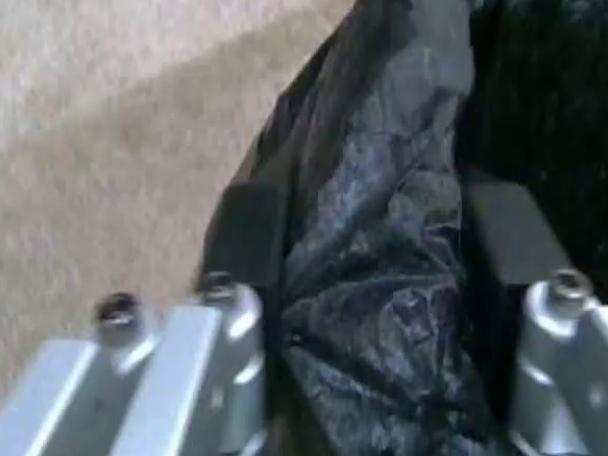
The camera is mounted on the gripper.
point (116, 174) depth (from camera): 0.372 m
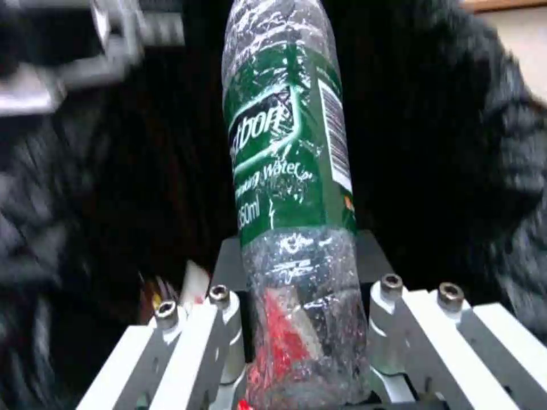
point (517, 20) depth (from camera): 0.537 m
